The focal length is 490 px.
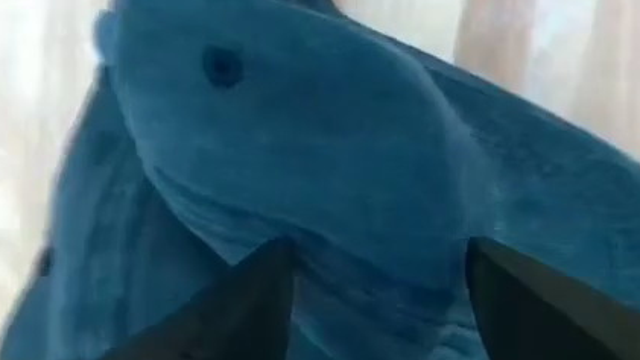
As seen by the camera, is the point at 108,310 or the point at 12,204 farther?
the point at 12,204

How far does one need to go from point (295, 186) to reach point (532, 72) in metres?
0.113

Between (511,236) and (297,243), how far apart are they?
0.065m

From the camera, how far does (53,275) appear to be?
13.4 centimetres

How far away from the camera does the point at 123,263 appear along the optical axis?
123 millimetres

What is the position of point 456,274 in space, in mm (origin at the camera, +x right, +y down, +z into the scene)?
(32, 22, 115)

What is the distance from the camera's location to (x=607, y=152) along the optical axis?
147 mm

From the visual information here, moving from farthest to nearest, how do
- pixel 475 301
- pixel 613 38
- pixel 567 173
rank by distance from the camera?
pixel 613 38 → pixel 567 173 → pixel 475 301

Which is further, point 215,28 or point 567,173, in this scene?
point 567,173

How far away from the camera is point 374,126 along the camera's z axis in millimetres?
112

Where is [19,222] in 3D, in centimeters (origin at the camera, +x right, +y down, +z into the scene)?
(-11.2, 1.6, 18.3)

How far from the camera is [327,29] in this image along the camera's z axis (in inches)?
4.47

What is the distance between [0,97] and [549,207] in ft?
0.618

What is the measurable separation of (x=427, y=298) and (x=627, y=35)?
0.133 meters

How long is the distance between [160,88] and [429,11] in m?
0.104

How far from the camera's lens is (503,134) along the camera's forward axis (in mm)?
149

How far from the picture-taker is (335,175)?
0.365 feet

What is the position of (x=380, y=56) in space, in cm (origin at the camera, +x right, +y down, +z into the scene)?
(1.4, -2.8, 11.2)

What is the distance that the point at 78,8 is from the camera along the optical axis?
0.564 ft

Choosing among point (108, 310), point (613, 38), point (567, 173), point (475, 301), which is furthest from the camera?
point (613, 38)

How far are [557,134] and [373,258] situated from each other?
0.254ft

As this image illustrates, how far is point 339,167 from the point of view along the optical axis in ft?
0.366
